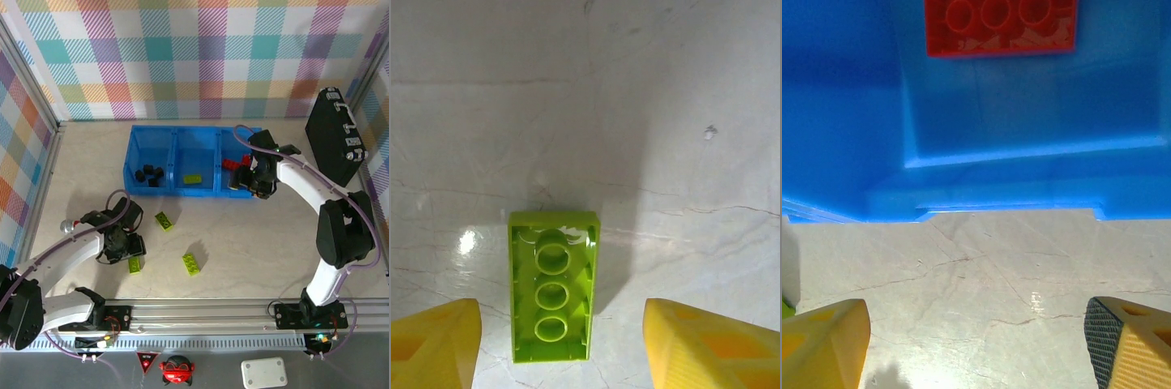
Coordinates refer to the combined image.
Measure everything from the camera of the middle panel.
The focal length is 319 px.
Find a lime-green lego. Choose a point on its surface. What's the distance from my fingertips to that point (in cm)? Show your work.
Where the fingertips would meet: pixel (561, 316), depth ≈ 9.3 cm
Lime-green lego: pixel (553, 296), depth ≈ 12.2 cm
Ahead = object depth − fingertip depth = 12.2 − 9.3 = 2.9 cm
Right of the fingertips ≈ -0.3 cm
Down from the fingertips ≈ 0.3 cm
Distance = √(ahead² + right² + down²) = √(2.9² + (-0.3)² + 0.3²) = 2.9 cm
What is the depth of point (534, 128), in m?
0.109
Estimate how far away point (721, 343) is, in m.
0.070
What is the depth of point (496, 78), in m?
0.102
